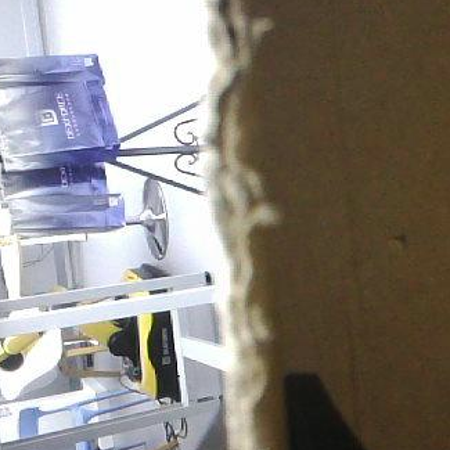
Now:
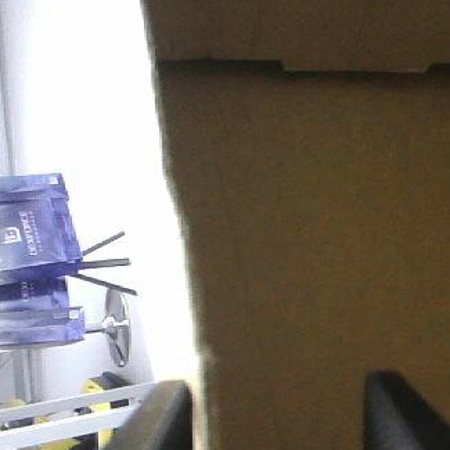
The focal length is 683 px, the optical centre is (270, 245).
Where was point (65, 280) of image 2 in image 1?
[103, 167]
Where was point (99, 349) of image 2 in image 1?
[137, 241]
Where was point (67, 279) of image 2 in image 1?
[105, 165]
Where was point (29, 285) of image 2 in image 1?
[68, 171]
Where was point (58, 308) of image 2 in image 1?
[97, 194]
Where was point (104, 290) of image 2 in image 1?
[142, 180]
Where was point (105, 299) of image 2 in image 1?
[143, 192]
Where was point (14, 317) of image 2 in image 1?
[54, 202]
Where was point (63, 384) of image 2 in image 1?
[103, 275]
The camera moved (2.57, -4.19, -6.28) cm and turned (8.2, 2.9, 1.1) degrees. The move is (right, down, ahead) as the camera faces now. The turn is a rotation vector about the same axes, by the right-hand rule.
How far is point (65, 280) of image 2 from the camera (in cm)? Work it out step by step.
Same point in image 1: (103, 167)
Lens distortion: small
Corrected for the turn = (103, 167) rotated by (-8.2, -2.9, -1.1) degrees = (66, 268)
Shift in y = 268 − 280 = -12 px
Pixels from centre = 268 − 245 = 23 px
Depth = (focal length × move down − pixels from centre × move ahead) / shift = (683 × (-4.19) − 23 × (-6.28)) / (-12) = (-2861.77 − (-144.44)) / (-12) = -2717.33 / (-12) = 226.4 cm
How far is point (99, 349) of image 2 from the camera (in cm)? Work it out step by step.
Same point in image 1: (137, 241)
Lens distortion: small
Corrected for the turn = (137, 241) rotated by (-8.2, -2.9, -1.1) degrees = (100, 343)
Shift in y = 343 − 349 = -6 px, too small to triangulate
Depth ≈ 335.0 cm
